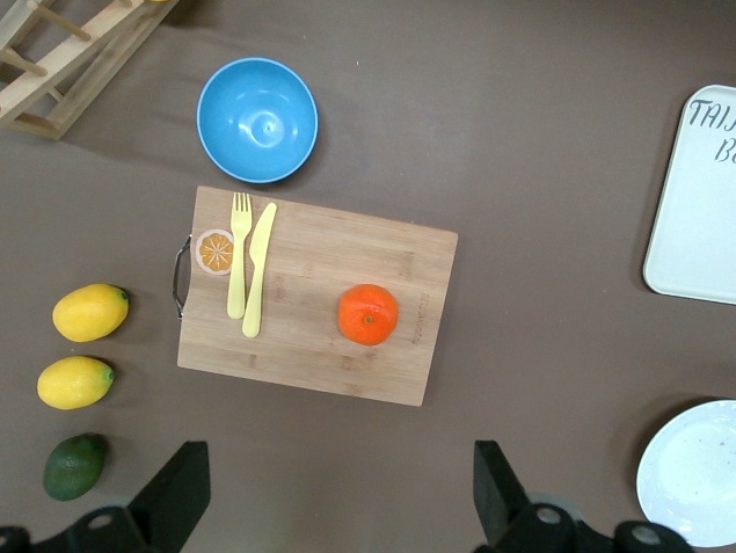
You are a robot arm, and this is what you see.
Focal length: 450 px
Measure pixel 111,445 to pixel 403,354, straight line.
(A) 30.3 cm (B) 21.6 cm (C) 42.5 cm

(C) 42.5 cm

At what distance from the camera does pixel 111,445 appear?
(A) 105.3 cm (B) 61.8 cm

(B) 61.8 cm

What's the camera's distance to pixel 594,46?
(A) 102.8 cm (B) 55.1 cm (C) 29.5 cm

(B) 55.1 cm

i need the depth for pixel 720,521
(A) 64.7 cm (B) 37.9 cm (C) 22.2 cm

(A) 64.7 cm

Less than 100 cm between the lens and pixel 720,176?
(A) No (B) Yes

(B) Yes

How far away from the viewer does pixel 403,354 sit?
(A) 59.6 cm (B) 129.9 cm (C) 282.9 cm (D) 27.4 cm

(A) 59.6 cm

